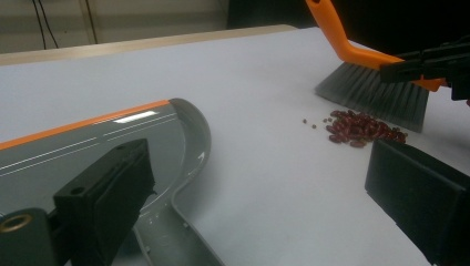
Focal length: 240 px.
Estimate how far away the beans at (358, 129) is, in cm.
28.4
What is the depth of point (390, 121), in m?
0.319
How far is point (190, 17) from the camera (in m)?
1.528
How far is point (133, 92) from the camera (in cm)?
29.5
